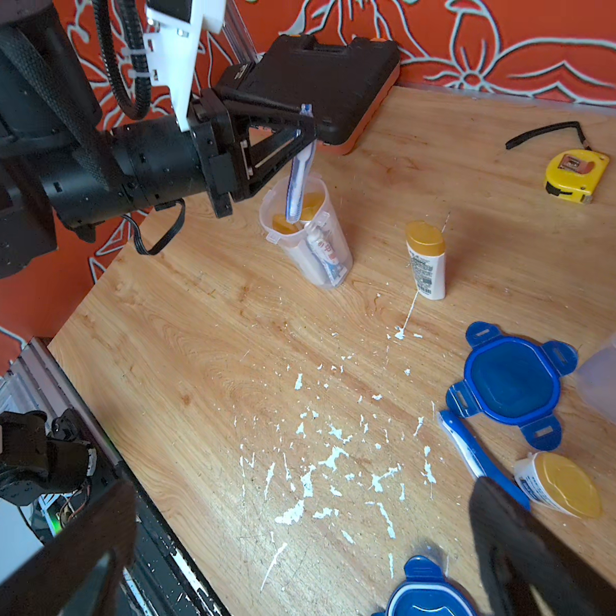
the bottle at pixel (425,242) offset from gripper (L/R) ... Right by 11.3 cm
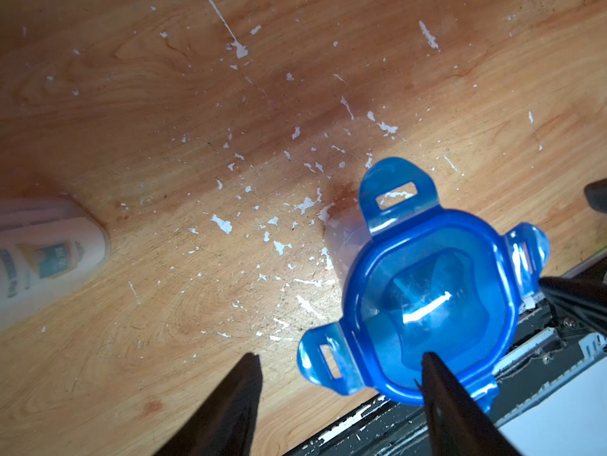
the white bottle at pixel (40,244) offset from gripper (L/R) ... Left by 19.3 cm
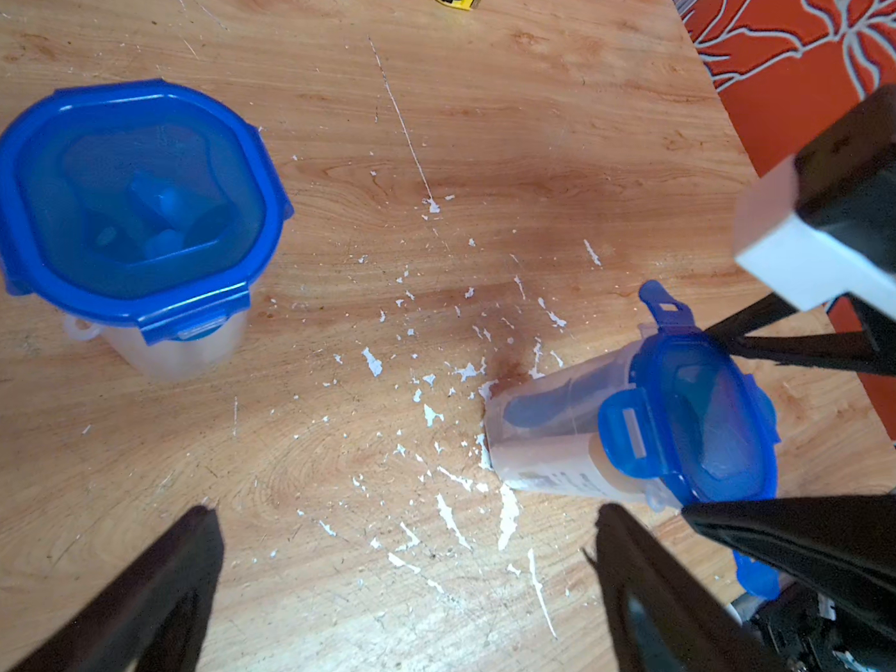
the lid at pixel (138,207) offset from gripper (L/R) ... Left by 8.8 cm
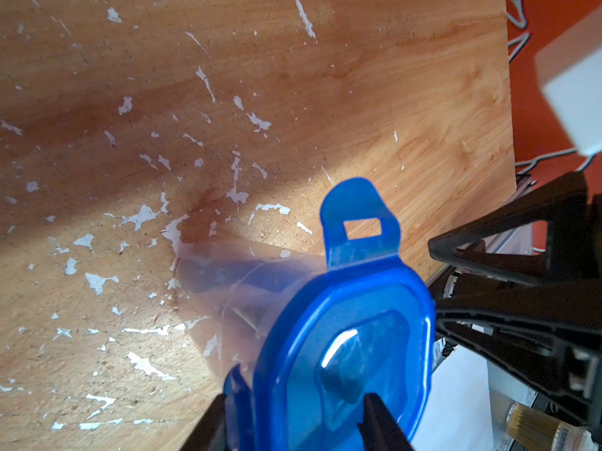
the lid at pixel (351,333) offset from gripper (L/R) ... Right by 1.7 cm
